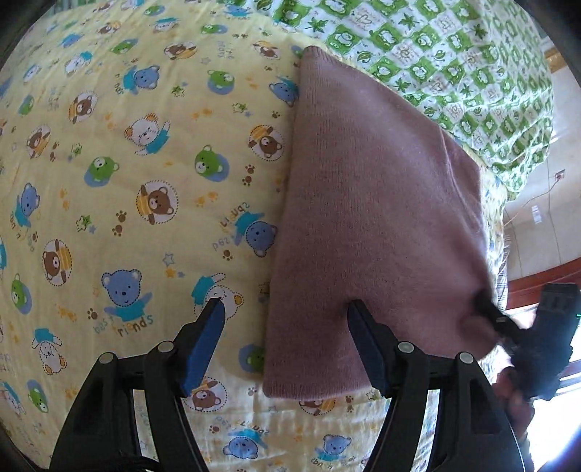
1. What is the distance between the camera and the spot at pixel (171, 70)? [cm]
I'd estimate 12 centimeters.
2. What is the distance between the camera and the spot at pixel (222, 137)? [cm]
I'd estimate 14 centimeters.
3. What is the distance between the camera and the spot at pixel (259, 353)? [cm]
I'd estimate 13 centimeters.
